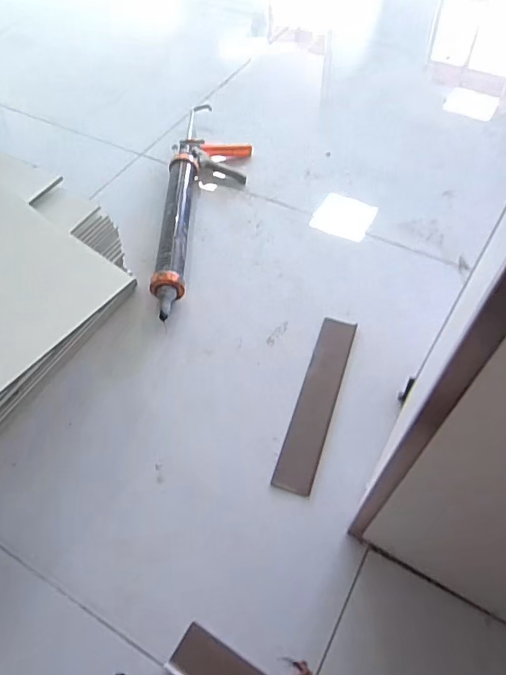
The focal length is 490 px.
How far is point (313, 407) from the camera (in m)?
0.765
